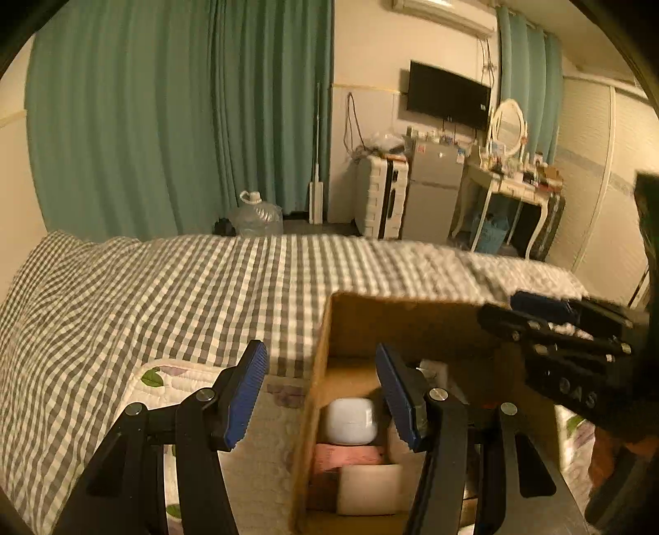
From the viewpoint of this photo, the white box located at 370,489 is fifteen centimetres away.
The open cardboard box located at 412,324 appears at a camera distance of twenty-three centimetres.
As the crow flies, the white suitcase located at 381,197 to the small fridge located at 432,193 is thirty-nine centimetres.
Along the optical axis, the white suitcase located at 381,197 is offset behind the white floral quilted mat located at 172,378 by one hundred thirty-five centimetres.
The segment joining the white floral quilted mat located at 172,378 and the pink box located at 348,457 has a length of twenty centimetres.
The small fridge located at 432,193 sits one hundred fifty-seven centimetres from the camera.
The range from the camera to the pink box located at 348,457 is nineteen centimetres.
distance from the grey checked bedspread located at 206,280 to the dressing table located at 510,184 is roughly two hundred centimetres
